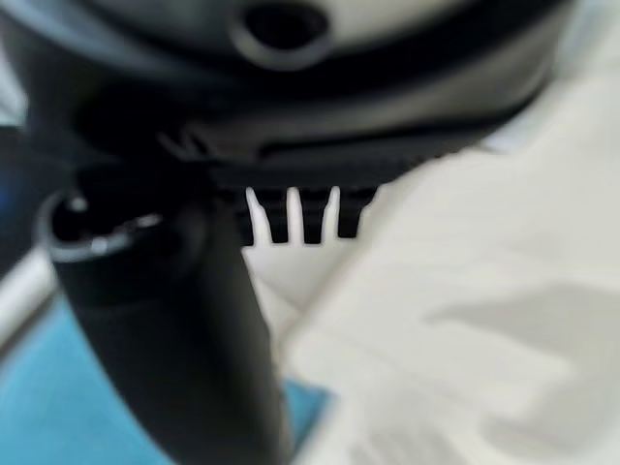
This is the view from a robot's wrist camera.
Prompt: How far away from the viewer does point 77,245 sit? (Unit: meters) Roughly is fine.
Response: That's 0.06 m.

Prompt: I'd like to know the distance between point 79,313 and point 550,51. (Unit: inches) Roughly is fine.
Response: Around 4 in.

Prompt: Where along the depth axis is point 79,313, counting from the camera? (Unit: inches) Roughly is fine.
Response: Looks like 3 in.

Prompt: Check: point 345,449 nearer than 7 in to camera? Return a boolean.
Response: False

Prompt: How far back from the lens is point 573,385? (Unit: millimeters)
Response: I'd say 225 mm.

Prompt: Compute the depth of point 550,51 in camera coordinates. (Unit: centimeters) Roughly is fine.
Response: About 5 cm from the camera.

